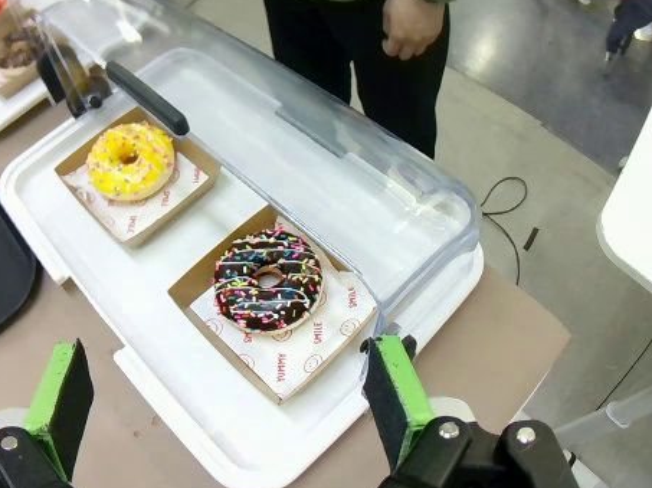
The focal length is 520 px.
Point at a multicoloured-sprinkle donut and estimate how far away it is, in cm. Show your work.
Location: (278, 255)
Edges: (215, 280), (321, 280)
Apparent span = 321 - 215 = 106 px
Real span ≈ 8.8 cm
Distance from the camera = focal length · real span / apparent span = 520 · 8.8 / 106 = 43.2 cm
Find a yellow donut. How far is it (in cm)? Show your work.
Location: (131, 160)
Edges: (89, 171), (172, 152)
Apparent span = √((172 - 89)² + (171 - 152)²) = 85 px
Real span ≈ 8.9 cm
Distance from the camera = focal length · real span / apparent span = 520 · 8.9 / 85 = 54.4 cm
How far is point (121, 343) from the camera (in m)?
0.442
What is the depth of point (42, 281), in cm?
48.8
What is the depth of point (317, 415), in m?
0.384
